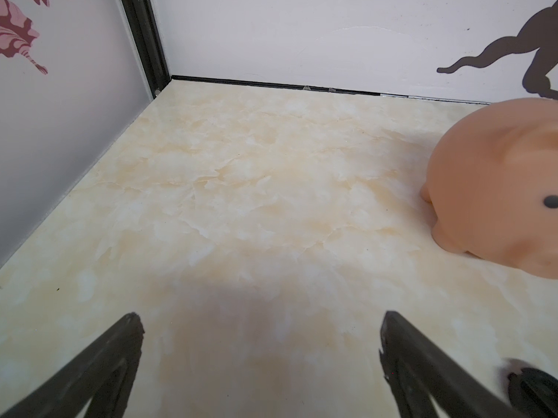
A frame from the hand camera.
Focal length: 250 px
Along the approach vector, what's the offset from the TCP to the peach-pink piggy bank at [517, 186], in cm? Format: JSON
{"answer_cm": 6.8}

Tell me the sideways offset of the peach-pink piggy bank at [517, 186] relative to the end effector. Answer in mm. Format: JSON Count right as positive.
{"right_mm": 153}

